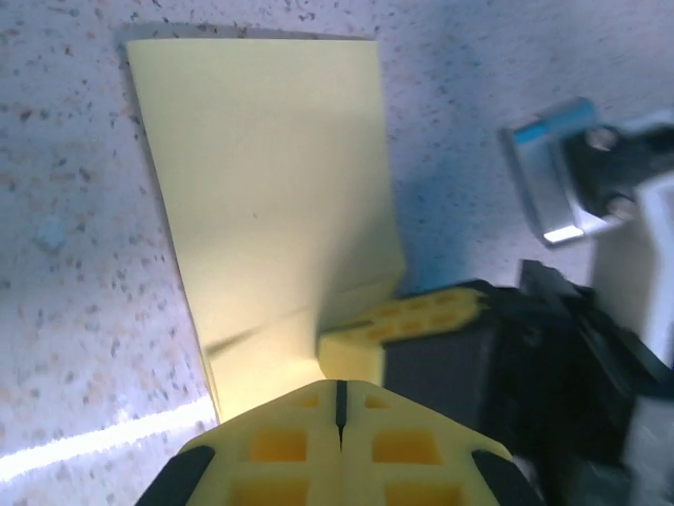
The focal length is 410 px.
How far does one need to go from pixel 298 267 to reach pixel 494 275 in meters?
0.13

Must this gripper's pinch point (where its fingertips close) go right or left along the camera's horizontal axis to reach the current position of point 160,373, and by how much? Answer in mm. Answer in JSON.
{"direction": "left", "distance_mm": 59}

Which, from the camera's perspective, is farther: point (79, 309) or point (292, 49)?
point (292, 49)

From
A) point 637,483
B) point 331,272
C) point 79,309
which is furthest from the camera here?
point 331,272

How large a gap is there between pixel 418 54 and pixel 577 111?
89 mm

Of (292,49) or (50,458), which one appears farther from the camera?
(292,49)

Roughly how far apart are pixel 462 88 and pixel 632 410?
6.18 inches

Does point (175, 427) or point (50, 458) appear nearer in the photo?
point (50, 458)

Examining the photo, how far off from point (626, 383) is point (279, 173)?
120 mm

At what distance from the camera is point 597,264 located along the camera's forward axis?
137 mm

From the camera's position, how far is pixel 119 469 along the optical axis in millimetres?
130

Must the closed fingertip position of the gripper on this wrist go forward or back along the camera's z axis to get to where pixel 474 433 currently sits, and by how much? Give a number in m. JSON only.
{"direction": "back", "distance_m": 0.026}

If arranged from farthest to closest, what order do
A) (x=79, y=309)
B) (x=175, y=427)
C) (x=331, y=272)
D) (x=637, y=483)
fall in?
(x=331, y=272) > (x=175, y=427) > (x=79, y=309) > (x=637, y=483)

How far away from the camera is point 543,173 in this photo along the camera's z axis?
0.389 feet

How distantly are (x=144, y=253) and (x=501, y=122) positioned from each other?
189mm

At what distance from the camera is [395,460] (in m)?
0.07

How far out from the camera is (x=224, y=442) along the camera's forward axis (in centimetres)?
6.5

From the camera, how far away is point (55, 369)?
0.381ft

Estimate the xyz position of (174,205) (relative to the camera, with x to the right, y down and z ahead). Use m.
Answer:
(-0.051, -0.015, 0.129)

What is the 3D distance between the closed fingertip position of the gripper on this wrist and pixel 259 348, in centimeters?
6.8

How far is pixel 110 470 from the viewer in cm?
12.9

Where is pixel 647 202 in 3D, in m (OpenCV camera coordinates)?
(0.083, -0.013, 0.108)

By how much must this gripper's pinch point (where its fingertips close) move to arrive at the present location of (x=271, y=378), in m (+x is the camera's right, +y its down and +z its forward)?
(-0.027, 0.015, 0.065)

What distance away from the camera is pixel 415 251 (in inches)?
7.68

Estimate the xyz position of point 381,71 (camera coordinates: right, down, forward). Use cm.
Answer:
(1.8, -7.5, 16.8)

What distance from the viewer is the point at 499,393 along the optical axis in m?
0.13

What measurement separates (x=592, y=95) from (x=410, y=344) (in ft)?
0.81
